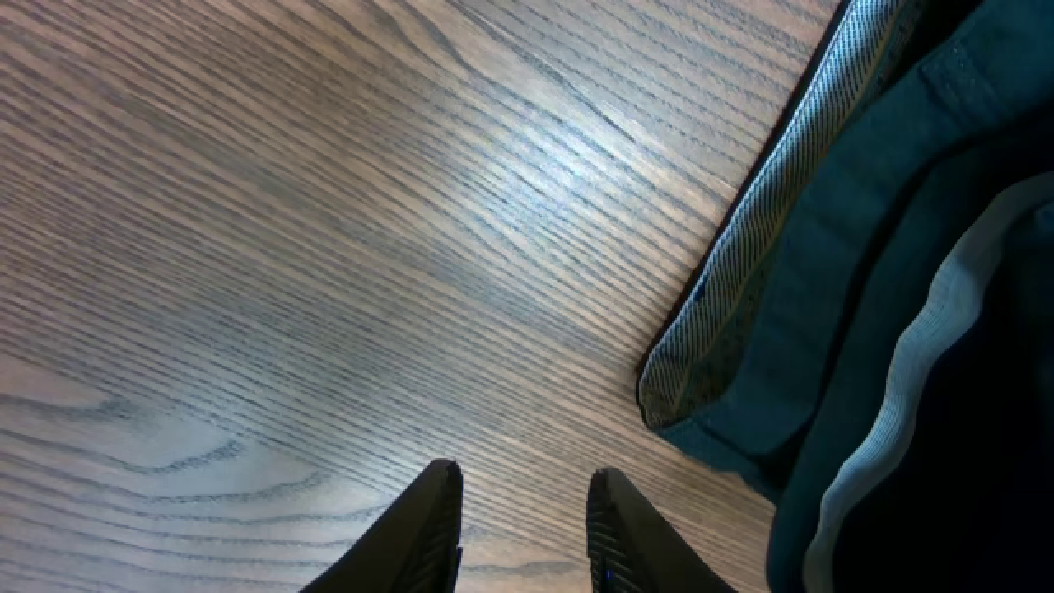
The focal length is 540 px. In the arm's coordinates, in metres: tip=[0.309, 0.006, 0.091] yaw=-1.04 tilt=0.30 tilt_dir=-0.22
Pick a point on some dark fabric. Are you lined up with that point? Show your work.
Dark fabric: at (979, 83)
Where the gripper would land: (467, 327)
Offset right in the picture: about 0.188 m
Offset up in the picture: about 0.088 m
Picture right, in the arm's axes = (cos(yaw), sin(yaw)) = (cos(-1.04), sin(-1.04)) = (0.506, -0.862)
Picture up, in the arm's axes = (-sin(yaw), cos(yaw)) = (0.862, 0.506)
Move = offset right * picture right + offset up * picture up = 0.188 * (0.506, -0.862) + 0.088 * (0.862, 0.506) = (0.171, -0.118) m
New position = tip + move = (0.309, 0.006) + (0.171, -0.118) = (0.480, -0.112) m
Length of the move = sqrt(0.171^2 + (-0.118)^2) = 0.208 m
Lined up (within 0.02 m)? 0.208 >= 0.02, so no
